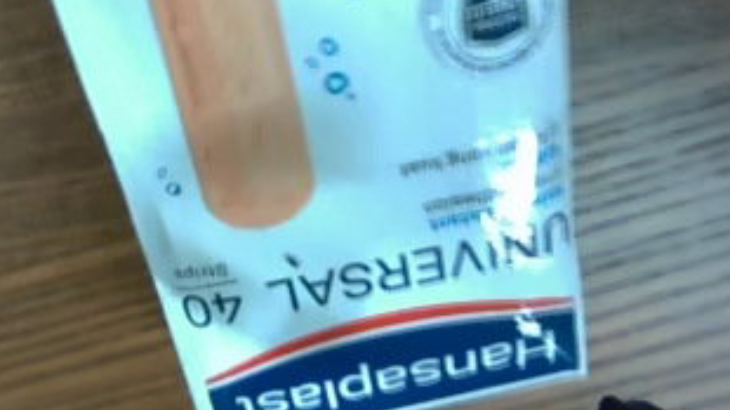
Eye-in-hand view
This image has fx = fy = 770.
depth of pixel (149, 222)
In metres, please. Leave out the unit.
0.129
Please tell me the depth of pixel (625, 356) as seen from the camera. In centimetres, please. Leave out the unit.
21.5
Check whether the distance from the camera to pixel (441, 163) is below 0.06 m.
No
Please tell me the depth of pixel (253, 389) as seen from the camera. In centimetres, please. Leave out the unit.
15.0
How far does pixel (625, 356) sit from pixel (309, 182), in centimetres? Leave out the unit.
12.2
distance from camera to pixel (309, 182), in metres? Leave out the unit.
0.129
